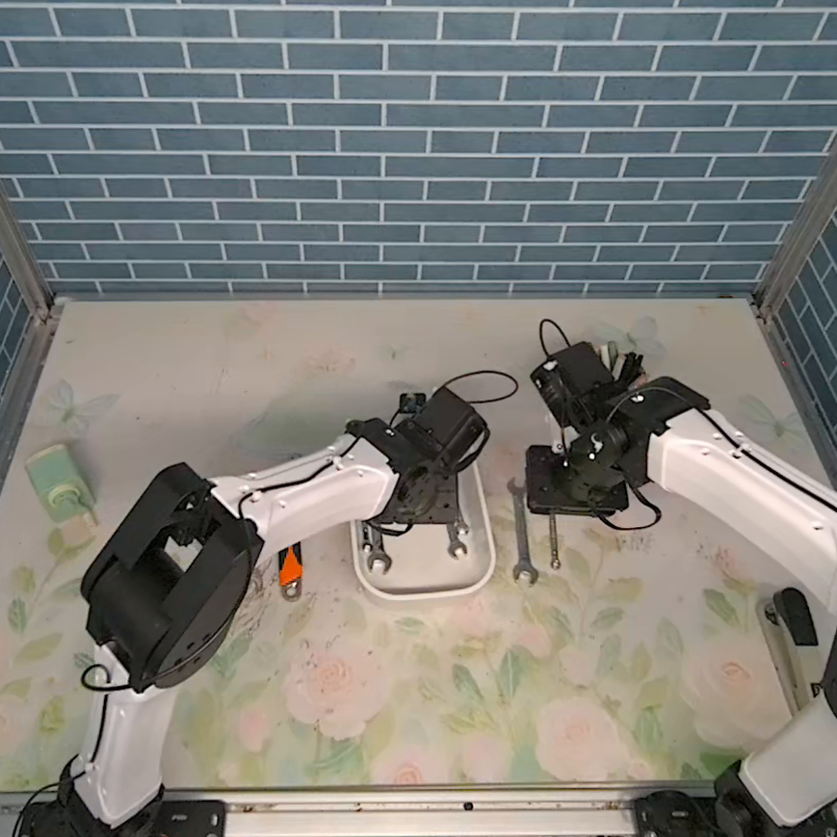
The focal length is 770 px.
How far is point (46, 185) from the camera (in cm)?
110.0
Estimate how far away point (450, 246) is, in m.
1.191
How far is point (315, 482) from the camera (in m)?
0.596
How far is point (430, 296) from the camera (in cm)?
127.4
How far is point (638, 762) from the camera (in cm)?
80.6
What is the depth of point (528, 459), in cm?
79.1
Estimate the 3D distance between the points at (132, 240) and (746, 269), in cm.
98.0
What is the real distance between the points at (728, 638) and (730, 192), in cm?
62.5
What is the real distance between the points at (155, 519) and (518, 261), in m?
0.830
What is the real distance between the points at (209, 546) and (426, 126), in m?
0.708
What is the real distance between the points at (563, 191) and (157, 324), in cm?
65.2
